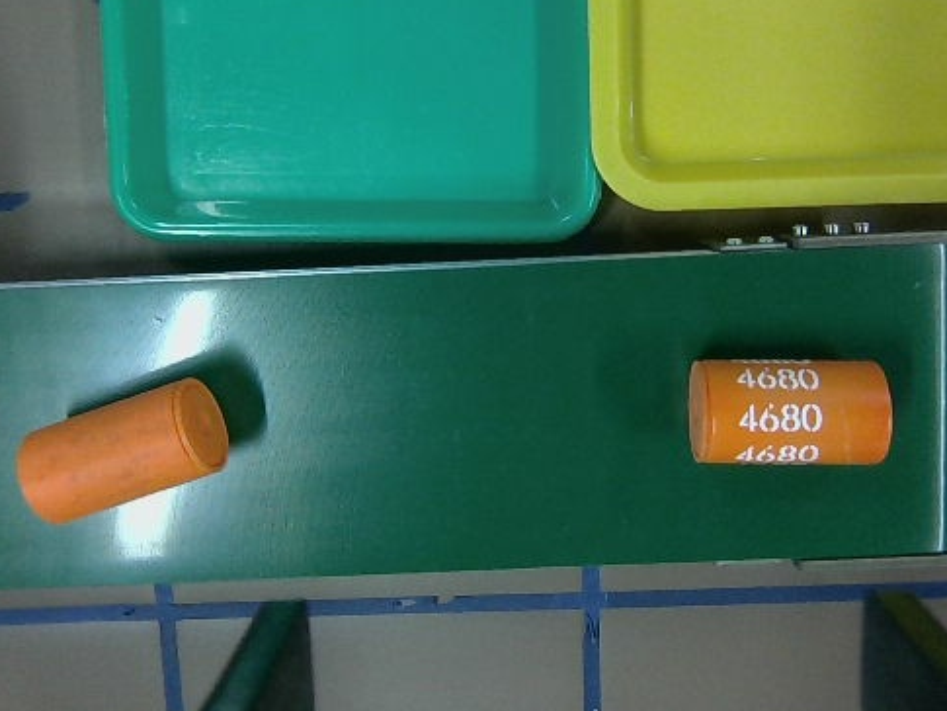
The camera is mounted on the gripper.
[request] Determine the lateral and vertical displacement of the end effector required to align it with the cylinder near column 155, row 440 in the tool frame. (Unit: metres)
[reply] Left 0.176 metres, then down 0.034 metres.
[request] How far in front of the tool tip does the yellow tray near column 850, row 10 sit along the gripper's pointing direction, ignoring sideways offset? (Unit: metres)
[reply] Approx. 0.330 metres.
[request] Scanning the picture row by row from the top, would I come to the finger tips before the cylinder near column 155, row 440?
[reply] No.
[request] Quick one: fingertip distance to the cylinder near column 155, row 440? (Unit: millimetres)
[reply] Approx. 308 millimetres.
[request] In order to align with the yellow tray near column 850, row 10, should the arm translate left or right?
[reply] Right.
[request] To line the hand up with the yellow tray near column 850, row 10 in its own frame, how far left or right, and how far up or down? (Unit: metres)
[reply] Right 0.164 metres, then up 0.175 metres.
